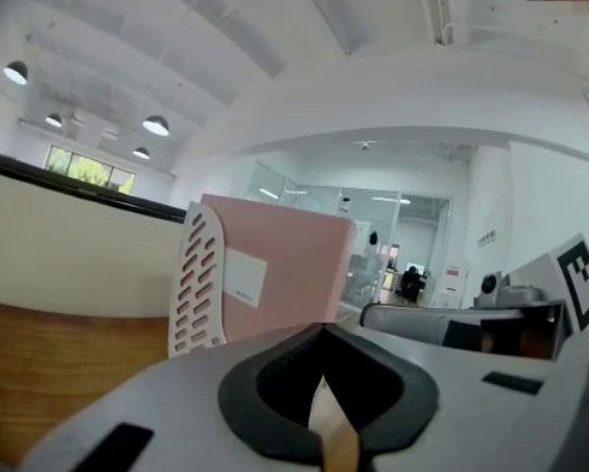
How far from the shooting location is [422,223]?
3154mm

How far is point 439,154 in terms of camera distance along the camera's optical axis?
7.800 ft

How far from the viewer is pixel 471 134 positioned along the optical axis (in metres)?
0.896

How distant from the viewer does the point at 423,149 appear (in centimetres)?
254.0

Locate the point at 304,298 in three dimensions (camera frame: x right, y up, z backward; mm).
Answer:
(9, -61, -172)

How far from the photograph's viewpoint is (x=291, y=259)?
7.20 inches

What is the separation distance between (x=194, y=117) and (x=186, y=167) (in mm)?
1271

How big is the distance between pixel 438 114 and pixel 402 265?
299.7 centimetres

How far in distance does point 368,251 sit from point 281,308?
3329 millimetres

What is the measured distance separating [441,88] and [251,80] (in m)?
3.025

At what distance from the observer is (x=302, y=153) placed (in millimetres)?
3877

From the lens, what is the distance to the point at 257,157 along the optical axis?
3.331 m

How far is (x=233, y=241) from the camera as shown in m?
0.217

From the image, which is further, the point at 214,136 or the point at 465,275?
the point at 214,136

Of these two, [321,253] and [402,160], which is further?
[402,160]

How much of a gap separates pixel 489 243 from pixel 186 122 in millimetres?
5757

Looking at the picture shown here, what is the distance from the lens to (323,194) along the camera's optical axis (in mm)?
3800

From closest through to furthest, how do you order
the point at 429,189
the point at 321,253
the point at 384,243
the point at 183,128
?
1. the point at 321,253
2. the point at 429,189
3. the point at 384,243
4. the point at 183,128

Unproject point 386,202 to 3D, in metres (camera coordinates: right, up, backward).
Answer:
(1.704, 0.625, -3.075)

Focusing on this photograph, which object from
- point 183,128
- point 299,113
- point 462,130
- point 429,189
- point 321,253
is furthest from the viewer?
point 183,128

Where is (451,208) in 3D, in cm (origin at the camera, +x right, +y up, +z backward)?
(245.5, 43.2, -221.5)

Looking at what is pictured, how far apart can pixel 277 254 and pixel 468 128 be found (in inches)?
66.80

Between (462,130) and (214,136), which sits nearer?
(462,130)
